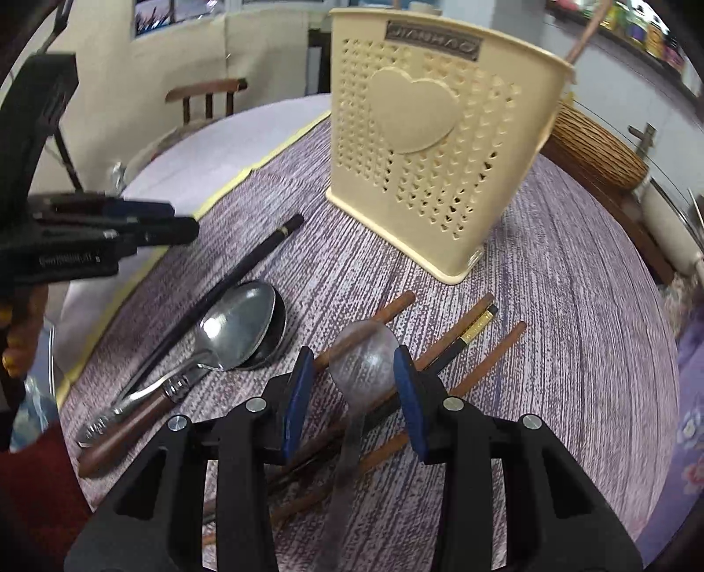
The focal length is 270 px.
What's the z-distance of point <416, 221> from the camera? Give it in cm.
Around 16.7 centimeters.
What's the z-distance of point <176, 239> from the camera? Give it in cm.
Around 13.2 centimeters.
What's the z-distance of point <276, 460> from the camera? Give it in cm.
Around 6.3 centimeters.
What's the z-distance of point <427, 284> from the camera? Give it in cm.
Around 17.5 centimeters.
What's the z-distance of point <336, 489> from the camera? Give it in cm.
Around 9.8 centimeters.
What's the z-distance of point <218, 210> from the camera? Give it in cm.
Around 20.1 centimeters.
